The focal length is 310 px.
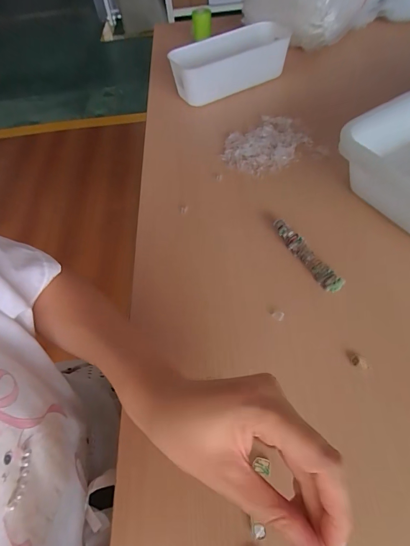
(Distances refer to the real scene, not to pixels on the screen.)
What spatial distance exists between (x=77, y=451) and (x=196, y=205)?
12.19 inches

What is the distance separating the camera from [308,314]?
340mm

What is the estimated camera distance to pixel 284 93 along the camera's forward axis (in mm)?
610

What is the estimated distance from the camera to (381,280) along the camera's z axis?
34.6cm

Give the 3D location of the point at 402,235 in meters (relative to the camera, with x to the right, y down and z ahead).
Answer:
(0.231, -0.044, 0.365)

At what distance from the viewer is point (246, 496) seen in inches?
6.38

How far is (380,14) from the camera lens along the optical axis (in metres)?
0.69

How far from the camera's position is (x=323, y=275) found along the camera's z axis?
0.34 meters

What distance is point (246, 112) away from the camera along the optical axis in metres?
0.60

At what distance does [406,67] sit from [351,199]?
1.665 ft

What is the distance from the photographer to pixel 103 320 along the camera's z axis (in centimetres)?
29.0

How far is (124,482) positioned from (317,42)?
80.2 cm

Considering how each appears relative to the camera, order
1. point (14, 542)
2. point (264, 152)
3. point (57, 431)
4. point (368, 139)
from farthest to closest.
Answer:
1. point (264, 152)
2. point (368, 139)
3. point (57, 431)
4. point (14, 542)

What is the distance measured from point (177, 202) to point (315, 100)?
0.45 meters

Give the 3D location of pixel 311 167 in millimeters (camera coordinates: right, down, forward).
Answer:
(154, -153, 450)

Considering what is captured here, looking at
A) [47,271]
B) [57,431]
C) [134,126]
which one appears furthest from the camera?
[134,126]

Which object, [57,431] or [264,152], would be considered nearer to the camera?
[57,431]

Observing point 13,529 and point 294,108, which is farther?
point 294,108

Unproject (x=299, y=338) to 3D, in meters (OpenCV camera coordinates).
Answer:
(0.100, 0.069, 0.330)

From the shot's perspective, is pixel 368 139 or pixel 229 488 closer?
pixel 229 488

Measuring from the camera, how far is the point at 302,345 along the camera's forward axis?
0.33m

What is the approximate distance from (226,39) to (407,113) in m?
0.39
